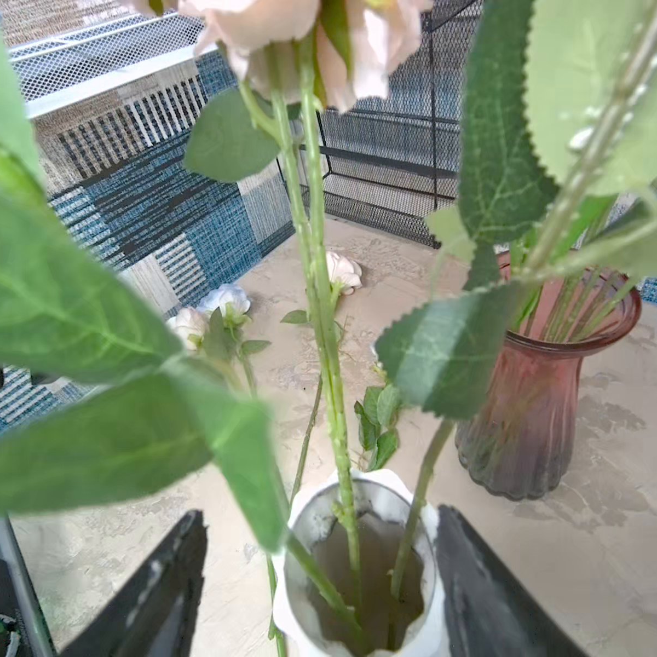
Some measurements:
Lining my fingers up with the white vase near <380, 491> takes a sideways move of twenty-seven millimetres to the right.
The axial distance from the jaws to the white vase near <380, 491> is fifty-three millimetres.
